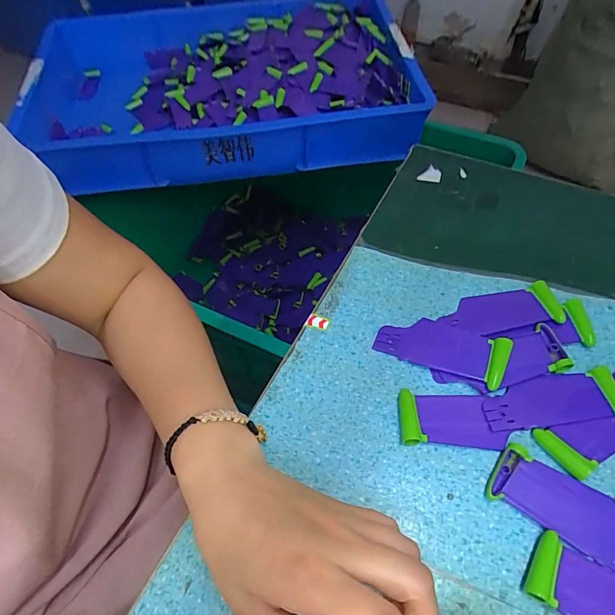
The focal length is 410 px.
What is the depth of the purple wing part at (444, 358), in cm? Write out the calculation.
Edges: (374, 342), (500, 384)
True size ≈ 9.5 cm
Apparent size = √((500 - 374)² + (384 - 342)²) = 133 px
Distance from the camera = focal length · true size / apparent size = 410 · 9.5 / 133 = 29.3 cm
